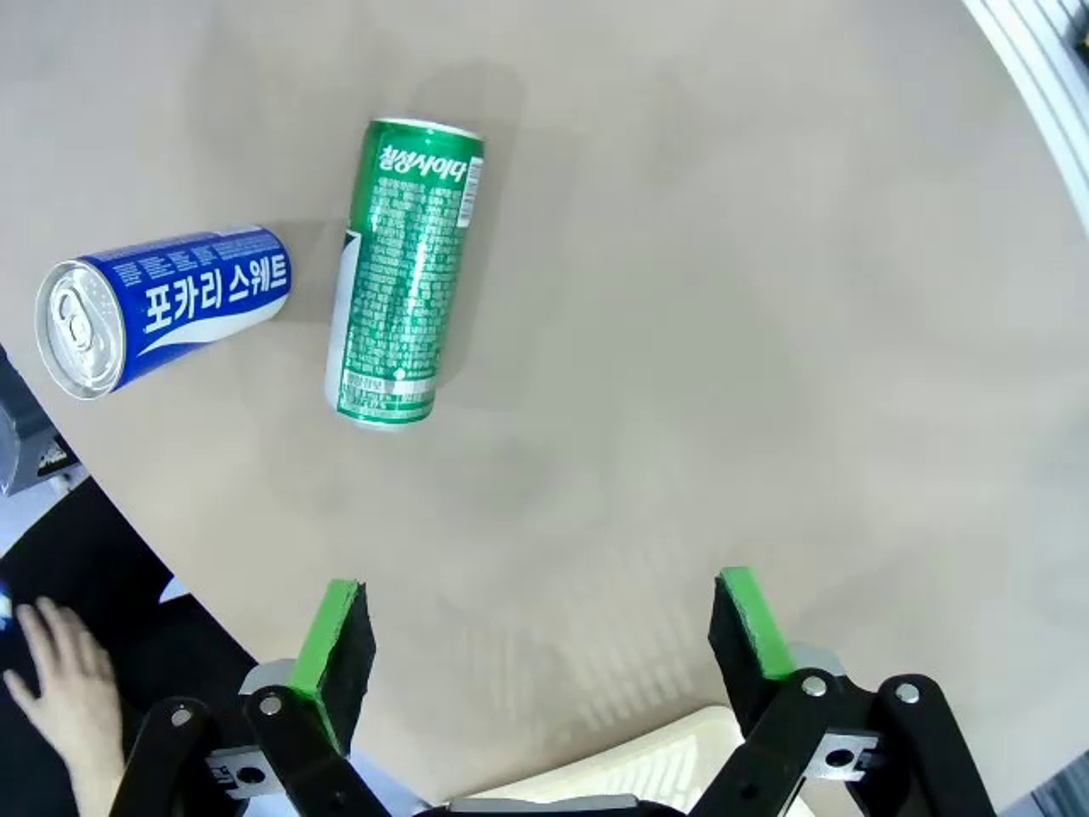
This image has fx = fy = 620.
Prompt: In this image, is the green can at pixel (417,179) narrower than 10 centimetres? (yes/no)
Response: yes

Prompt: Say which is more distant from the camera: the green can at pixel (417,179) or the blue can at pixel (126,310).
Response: the green can

